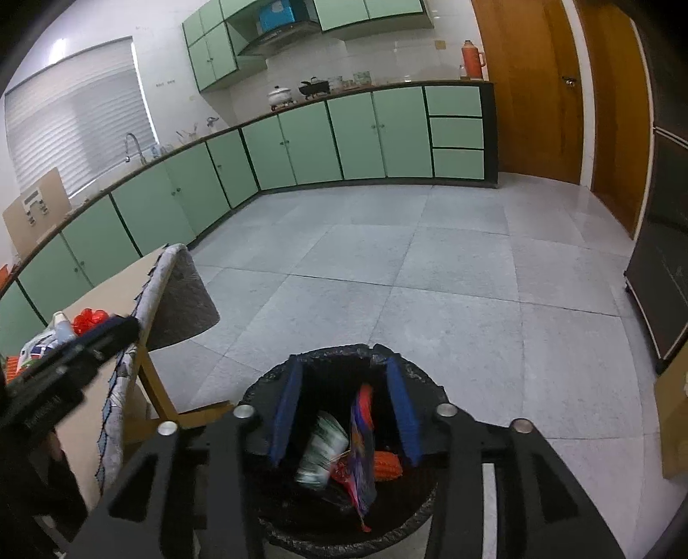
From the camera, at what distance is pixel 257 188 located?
7.852ft

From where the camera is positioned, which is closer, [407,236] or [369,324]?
[369,324]

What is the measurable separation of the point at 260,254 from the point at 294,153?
1133 mm

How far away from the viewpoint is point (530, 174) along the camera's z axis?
173.8cm

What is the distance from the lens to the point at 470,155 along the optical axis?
148.5 centimetres

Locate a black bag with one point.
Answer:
(431, 385)

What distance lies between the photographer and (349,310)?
3.117 feet

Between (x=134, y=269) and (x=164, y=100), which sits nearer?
(x=134, y=269)

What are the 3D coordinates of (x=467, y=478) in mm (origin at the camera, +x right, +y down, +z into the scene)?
(29, 43, 45)

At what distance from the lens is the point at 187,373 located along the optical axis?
0.855 metres

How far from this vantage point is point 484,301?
844mm

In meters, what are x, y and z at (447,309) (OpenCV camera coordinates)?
(0.352, 0.057, 0.855)

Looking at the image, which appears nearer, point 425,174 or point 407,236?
point 407,236

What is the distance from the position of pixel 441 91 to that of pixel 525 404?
5.790 ft

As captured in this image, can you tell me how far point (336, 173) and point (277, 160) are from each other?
59.2 cm

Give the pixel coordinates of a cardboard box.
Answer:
(675, 422)

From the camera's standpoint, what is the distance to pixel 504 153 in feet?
5.710

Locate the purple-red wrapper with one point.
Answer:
[362, 446]

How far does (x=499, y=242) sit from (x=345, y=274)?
0.746m

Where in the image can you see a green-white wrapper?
[321,446]

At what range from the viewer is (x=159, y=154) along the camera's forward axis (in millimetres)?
1759
